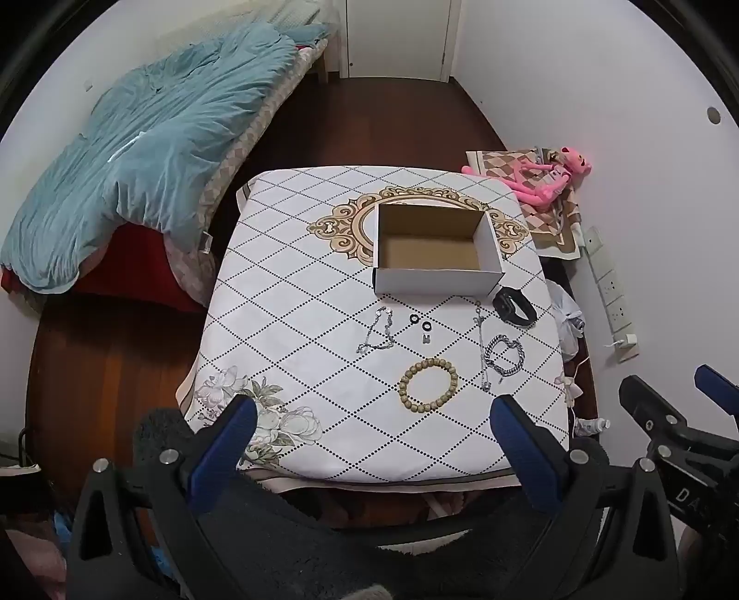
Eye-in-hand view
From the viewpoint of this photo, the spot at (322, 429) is 34.6 cm away.
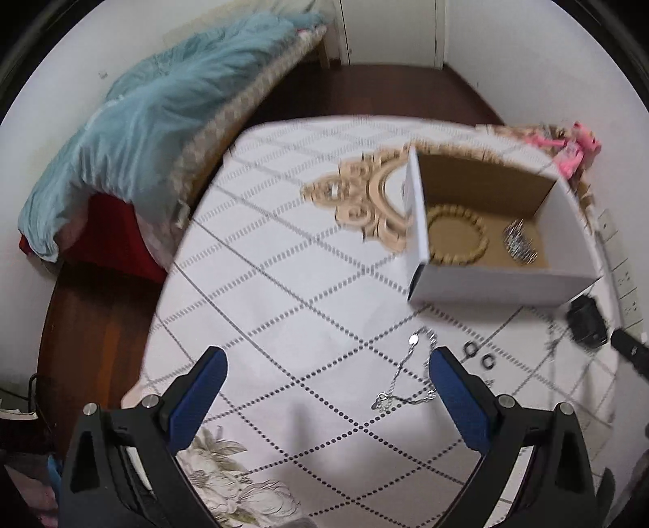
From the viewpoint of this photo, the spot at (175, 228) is 39.1 cm away.
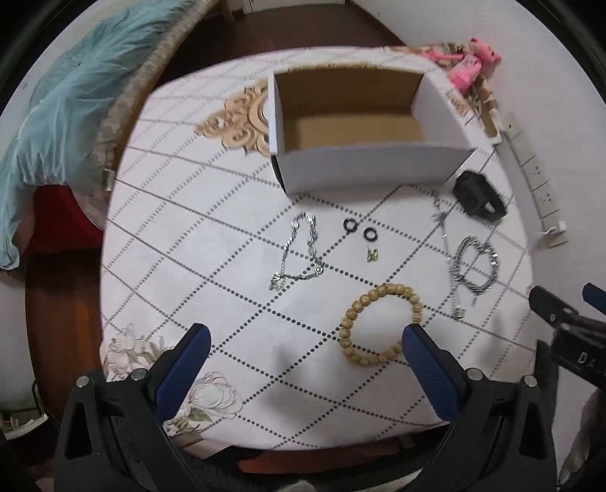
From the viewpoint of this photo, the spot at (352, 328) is 20.1 cm away.
